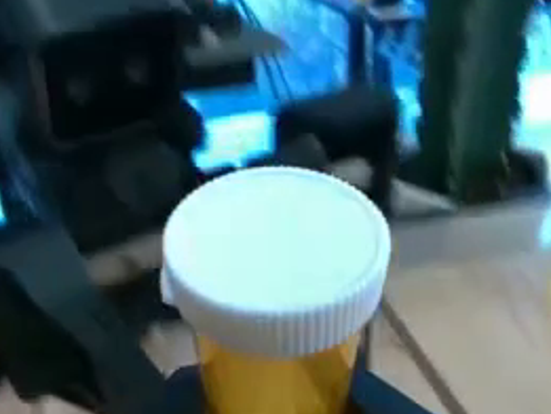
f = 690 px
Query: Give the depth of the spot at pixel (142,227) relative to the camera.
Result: ~0.207 meters.
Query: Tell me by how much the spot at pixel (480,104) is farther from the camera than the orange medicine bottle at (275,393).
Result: ~0.392 meters.
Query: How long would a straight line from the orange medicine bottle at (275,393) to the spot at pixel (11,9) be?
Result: ~0.169 meters.
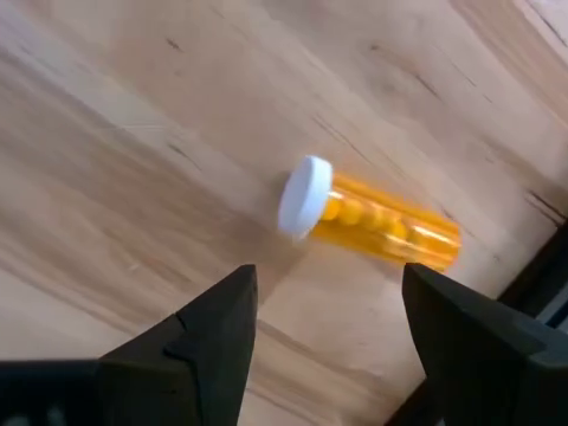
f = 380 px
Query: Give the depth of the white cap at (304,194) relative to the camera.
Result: ~0.118 meters.
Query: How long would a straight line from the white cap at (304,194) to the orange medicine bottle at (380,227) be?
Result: ~0.032 meters.
